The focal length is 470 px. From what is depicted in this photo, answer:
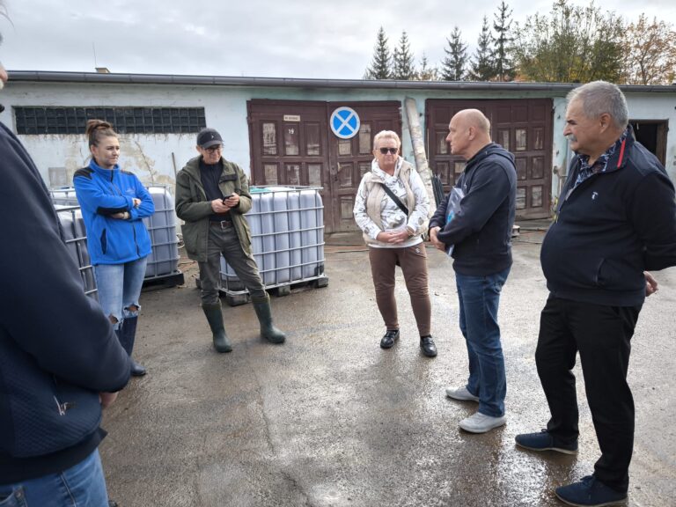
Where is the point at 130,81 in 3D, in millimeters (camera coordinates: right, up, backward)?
(-3817, 3168, -8672)

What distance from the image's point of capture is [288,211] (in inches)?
228

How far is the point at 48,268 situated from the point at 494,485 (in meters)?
2.32

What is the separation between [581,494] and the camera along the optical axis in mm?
2244

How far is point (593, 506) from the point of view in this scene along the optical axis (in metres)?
2.20

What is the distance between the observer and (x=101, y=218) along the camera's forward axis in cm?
350

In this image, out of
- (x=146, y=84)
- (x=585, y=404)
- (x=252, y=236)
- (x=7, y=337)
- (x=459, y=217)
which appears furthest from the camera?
(x=146, y=84)

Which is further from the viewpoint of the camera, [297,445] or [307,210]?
[307,210]

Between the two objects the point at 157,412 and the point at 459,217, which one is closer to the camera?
the point at 459,217

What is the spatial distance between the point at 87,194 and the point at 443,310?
3.70 meters

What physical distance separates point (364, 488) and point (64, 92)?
9.01 metres

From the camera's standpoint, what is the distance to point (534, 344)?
14.0 ft

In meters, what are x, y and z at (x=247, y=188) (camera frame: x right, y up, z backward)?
(-0.83, 0.59, -4.33)

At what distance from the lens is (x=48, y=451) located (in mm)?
1085

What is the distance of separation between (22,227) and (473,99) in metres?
11.5

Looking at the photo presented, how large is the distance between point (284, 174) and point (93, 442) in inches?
365

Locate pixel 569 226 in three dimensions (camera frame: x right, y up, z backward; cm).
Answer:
(110, 13, -224)

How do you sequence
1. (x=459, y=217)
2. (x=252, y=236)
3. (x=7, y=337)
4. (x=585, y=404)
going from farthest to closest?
(x=252, y=236) > (x=585, y=404) > (x=459, y=217) > (x=7, y=337)

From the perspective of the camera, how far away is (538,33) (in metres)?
22.3

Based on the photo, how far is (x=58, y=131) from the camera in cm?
870

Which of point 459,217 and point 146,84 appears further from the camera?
point 146,84

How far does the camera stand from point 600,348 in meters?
2.15

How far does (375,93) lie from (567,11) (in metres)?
16.2
